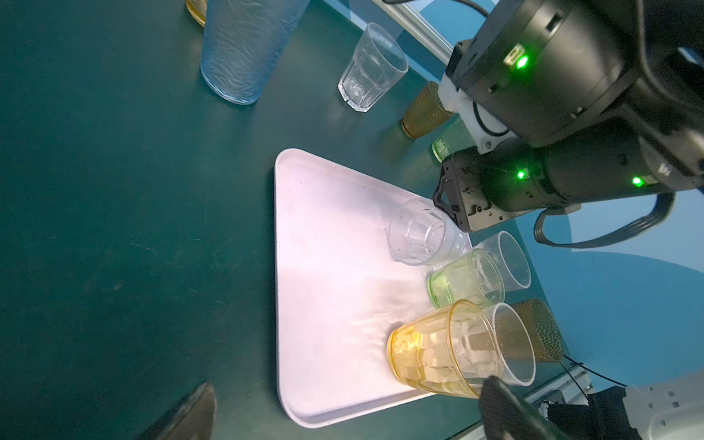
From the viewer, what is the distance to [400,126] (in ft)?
1.71

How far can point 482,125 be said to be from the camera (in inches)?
8.47

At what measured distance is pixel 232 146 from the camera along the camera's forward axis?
0.887 feet

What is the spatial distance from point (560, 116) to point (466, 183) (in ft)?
0.31

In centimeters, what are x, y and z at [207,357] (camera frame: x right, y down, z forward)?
(-10.7, 9.5, 18.6)

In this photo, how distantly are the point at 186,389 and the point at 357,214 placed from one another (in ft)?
0.78

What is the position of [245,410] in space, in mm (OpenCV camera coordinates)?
(-80, 133, 186)

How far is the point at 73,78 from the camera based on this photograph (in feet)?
0.69

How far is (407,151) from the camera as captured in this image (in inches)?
19.66

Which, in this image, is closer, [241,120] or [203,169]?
[203,169]

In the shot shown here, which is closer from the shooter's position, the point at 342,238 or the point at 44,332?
the point at 44,332

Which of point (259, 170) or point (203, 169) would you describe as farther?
point (259, 170)

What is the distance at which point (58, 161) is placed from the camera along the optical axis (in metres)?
0.18

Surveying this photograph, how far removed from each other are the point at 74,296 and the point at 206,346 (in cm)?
8.5

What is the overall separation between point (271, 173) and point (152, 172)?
0.11 metres

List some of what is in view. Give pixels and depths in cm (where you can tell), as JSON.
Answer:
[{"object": "lilac tray", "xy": [322, 265], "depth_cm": 27.7}, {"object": "clear faceted glass", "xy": [420, 232]}]

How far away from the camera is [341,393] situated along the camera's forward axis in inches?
9.21

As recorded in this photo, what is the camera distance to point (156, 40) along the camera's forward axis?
10.54 inches
